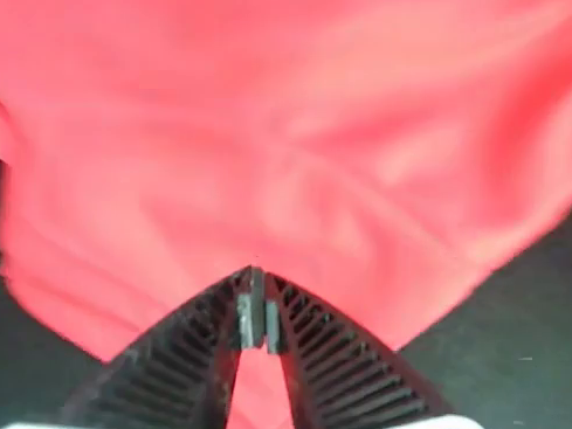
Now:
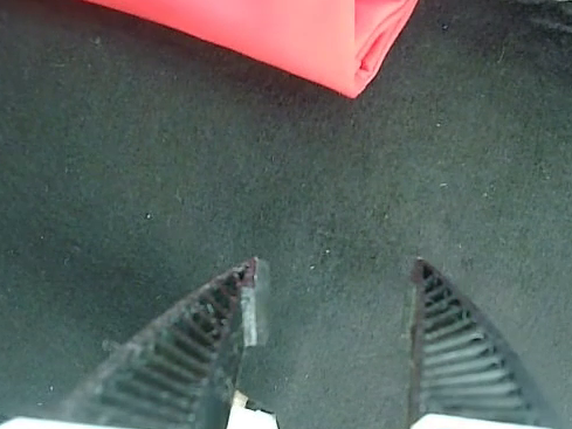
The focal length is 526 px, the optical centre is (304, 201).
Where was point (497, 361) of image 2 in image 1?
on the gripper
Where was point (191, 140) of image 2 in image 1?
hidden
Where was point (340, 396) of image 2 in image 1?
out of view
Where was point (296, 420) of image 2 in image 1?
out of view
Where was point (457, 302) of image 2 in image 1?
on the gripper
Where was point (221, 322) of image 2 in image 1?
on the gripper
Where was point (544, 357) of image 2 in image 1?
out of view
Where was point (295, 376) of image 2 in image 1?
out of view
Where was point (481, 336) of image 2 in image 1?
on the gripper
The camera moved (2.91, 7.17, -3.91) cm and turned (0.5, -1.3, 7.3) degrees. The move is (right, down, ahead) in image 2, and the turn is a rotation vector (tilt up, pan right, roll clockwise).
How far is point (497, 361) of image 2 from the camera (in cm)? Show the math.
Match in image 1: it moves with the camera, so can't triangulate
Depth: about 9.7 cm
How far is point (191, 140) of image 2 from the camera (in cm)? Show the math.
Match in image 1: hidden, so can't triangulate
Depth: about 22.4 cm
